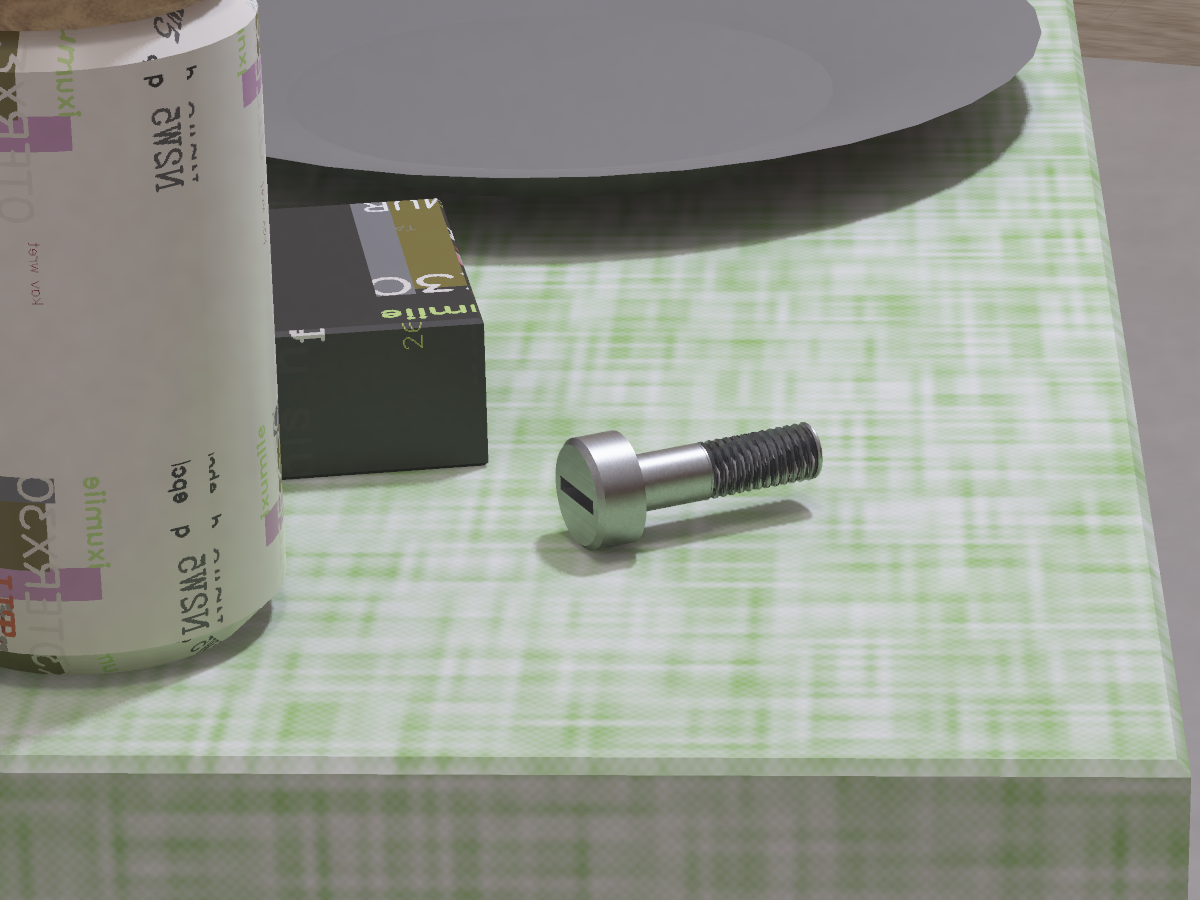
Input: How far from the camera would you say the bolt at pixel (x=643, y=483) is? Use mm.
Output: 752 mm
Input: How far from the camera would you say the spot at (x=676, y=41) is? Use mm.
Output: 1024 mm
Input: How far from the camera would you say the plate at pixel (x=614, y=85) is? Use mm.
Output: 993 mm
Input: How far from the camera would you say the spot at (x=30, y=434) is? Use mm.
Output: 697 mm
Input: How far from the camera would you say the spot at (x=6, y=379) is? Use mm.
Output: 694 mm
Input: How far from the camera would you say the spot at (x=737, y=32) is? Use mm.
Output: 1029 mm
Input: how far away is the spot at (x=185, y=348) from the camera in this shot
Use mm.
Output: 699 mm
